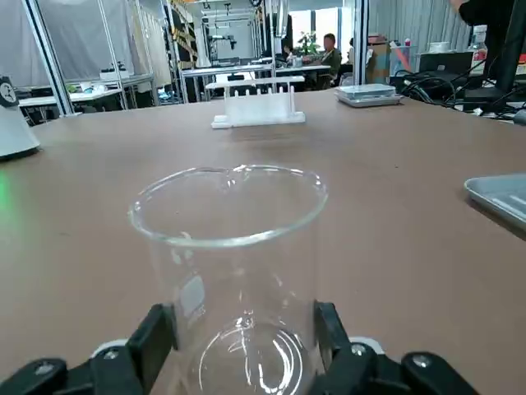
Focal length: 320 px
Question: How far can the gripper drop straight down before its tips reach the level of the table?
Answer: 33 mm

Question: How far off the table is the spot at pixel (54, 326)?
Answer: 0 mm

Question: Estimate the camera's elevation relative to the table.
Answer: 146 mm

